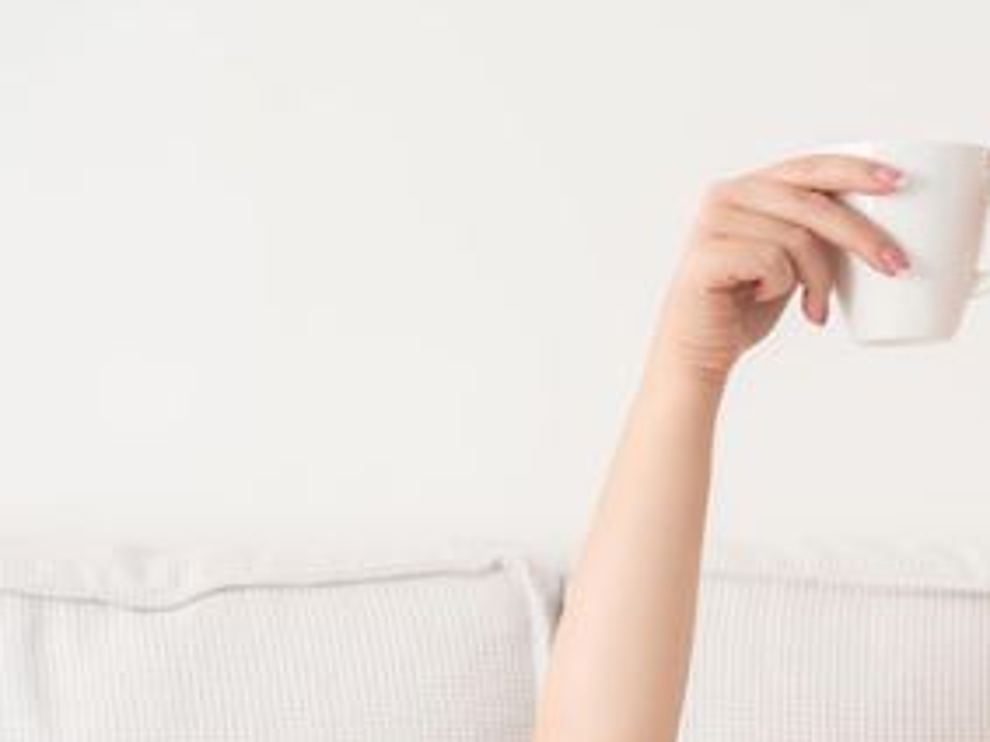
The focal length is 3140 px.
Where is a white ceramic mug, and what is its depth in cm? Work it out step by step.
Location: (925, 239)
Endpoints: (893, 341), (949, 141)
Span in pixels = √((949 - 893)² + (341 - 141)²) = 208 px
True span ≈ 9.4 cm
Depth = focal length × true span / span in pixels = 3140 × 9.4 / 208 = 141.9 cm
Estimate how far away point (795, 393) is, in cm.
201.3
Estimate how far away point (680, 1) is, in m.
2.009
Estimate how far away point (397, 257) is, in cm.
201.7
